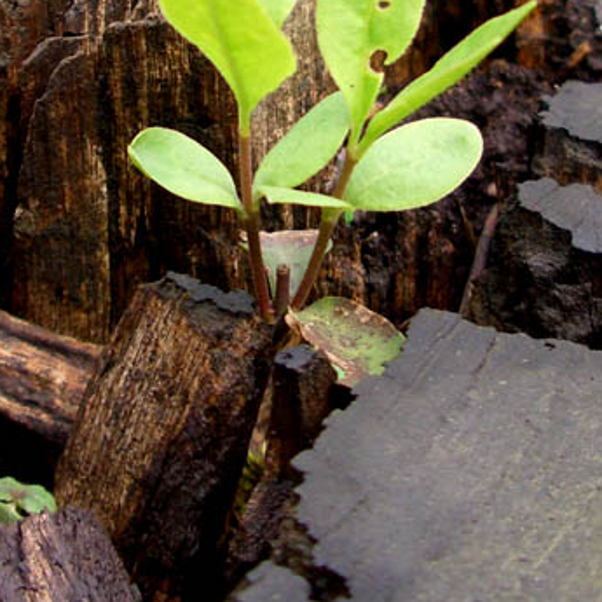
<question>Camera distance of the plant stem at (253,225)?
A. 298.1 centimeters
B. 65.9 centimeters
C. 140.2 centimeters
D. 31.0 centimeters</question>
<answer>D</answer>
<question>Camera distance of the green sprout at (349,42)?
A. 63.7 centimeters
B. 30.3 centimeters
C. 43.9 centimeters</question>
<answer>B</answer>
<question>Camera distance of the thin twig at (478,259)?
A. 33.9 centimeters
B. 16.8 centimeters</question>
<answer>A</answer>
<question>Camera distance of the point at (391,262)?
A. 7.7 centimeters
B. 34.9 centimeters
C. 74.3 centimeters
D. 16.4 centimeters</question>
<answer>B</answer>
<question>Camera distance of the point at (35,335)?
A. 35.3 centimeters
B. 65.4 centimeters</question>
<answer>A</answer>
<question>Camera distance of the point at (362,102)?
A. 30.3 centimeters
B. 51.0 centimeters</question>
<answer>A</answer>
